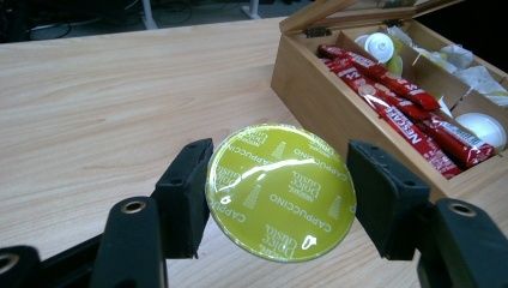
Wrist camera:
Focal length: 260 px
For a two-finger grasp, how wide is the lime-green foil-topped coffee capsule at pixel column 280, row 197?
0.045 meters
Tell me how far into the scene the lime-green foil-topped coffee capsule at pixel column 280, row 197 sits, measured from the camera.
0.075 meters
Estimate how far from the lens the box at pixel column 332, row 112 is.
0.255 meters
